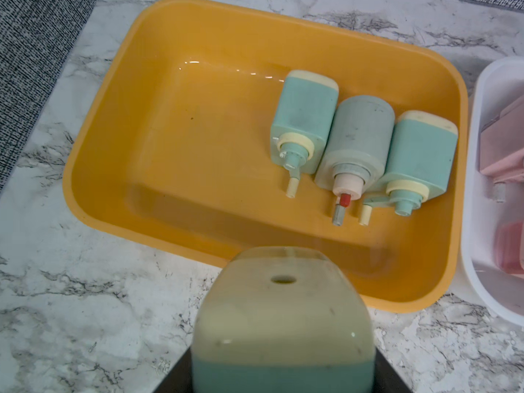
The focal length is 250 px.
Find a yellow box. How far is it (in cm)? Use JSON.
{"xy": [173, 180], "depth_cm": 28.6}
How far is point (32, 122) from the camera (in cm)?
36.2
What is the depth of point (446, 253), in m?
0.205
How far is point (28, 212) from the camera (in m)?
0.282
